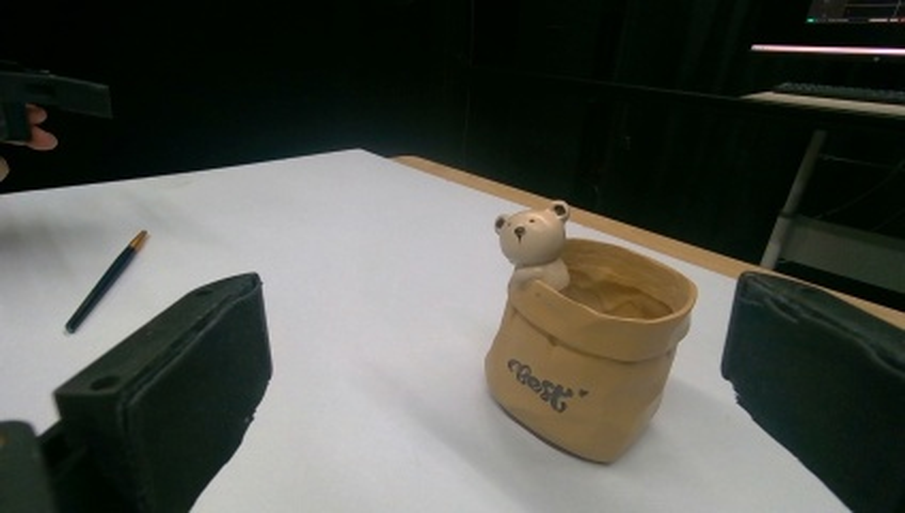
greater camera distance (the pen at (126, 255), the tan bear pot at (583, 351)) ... the pen
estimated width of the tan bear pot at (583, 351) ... 71 mm
